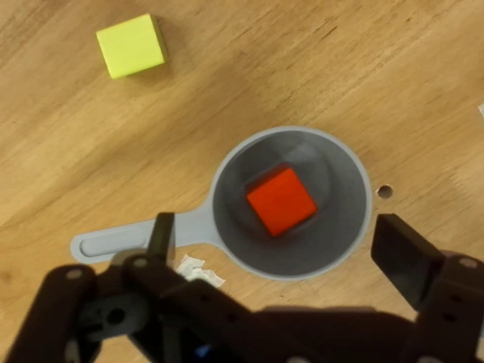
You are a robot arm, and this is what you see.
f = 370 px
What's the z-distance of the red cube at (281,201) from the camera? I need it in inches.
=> Roughly 9.0 inches
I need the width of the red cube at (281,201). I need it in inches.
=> Roughly 1.3 inches
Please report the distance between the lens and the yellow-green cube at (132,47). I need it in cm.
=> Roughly 21.6 centimetres
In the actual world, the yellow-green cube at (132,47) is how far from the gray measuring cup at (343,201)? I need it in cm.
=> Roughly 15.5 centimetres
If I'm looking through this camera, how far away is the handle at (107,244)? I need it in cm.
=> Roughly 21.3 centimetres
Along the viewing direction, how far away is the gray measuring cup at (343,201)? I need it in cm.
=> Roughly 22.2 centimetres
